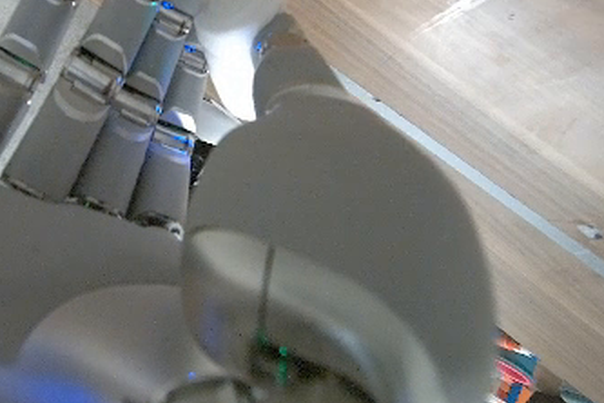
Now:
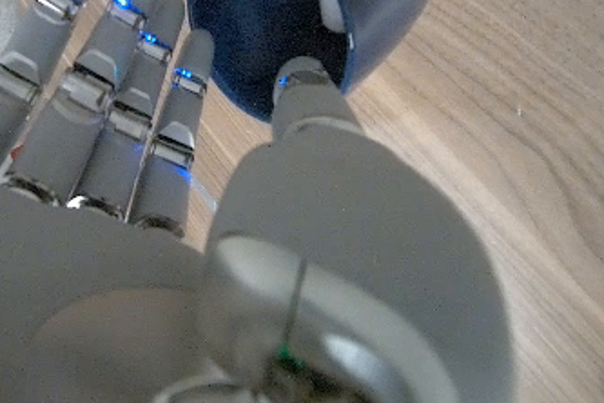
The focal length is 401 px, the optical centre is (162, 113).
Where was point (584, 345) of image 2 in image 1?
out of view
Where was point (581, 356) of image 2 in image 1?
out of view
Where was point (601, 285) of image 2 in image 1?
out of view
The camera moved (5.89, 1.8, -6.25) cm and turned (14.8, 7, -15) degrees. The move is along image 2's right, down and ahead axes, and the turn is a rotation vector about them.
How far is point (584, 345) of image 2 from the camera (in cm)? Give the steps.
In image 1: out of view, so can't triangulate
Depth ≈ 22.4 cm
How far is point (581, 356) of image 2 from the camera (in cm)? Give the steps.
In image 1: out of view, so can't triangulate
Depth ≈ 22.8 cm
